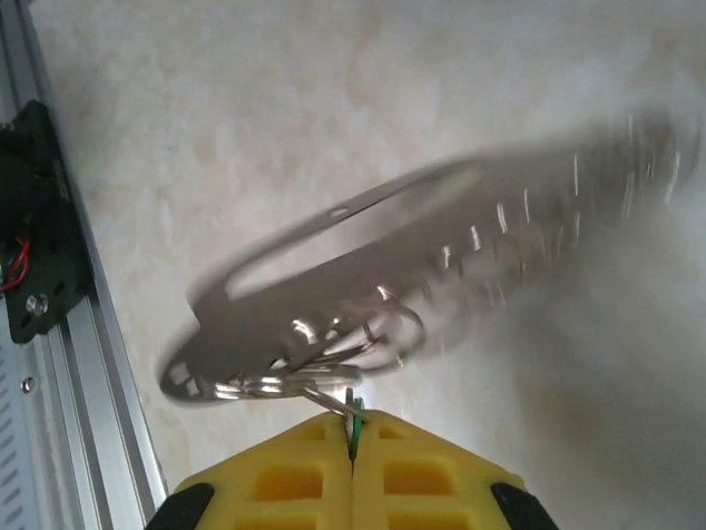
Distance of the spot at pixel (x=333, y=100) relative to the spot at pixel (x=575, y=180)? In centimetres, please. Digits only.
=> 12.0
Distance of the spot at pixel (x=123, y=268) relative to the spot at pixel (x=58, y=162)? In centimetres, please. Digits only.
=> 12.4
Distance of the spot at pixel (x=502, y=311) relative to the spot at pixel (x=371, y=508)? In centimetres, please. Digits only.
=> 11.2
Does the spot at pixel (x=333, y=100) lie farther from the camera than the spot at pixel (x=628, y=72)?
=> Yes.
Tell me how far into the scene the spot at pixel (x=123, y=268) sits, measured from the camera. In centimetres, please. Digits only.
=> 25.8
